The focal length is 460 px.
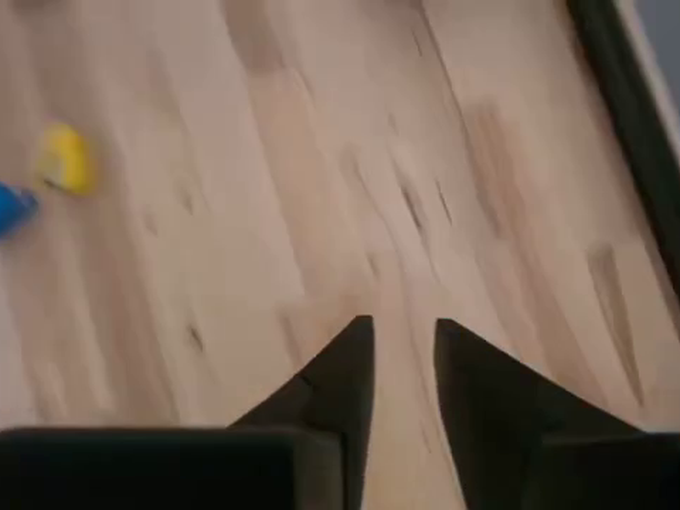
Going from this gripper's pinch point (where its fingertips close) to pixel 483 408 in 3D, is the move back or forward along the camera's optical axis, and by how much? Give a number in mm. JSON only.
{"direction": "back", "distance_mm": 35}

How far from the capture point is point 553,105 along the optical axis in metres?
0.30

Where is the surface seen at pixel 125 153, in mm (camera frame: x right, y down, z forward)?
(-137, -65, 302)

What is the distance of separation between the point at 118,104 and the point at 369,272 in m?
0.20

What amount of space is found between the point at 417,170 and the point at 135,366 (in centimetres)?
21.4

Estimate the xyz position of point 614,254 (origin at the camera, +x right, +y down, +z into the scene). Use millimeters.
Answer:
(180, 0, 293)

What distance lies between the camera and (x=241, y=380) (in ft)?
0.94

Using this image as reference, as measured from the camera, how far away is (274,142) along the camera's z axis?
0.30m

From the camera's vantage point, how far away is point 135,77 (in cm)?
30.8

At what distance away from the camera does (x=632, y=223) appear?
0.968 feet

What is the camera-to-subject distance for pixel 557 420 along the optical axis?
6.0 centimetres

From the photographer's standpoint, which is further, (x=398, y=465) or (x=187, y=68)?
(x=187, y=68)

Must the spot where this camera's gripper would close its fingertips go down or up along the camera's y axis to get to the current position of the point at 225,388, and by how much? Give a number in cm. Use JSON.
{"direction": "down", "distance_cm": 6.3}

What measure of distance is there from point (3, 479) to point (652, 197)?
0.35 m

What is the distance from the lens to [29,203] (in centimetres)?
29.1

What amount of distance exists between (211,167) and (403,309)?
0.15 m

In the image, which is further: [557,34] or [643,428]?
[557,34]

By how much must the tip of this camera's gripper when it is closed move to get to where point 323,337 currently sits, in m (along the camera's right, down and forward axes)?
(-0.025, 0.033, 0.180)

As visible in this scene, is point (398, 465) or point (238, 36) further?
point (238, 36)

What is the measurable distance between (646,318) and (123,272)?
334mm

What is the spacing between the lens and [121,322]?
0.952ft

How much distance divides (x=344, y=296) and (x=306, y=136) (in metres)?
0.11

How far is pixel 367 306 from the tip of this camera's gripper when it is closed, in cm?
18.2

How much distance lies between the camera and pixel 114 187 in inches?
11.79

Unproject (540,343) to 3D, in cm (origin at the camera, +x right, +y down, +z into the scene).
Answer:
(12.8, 5.6, 28.7)
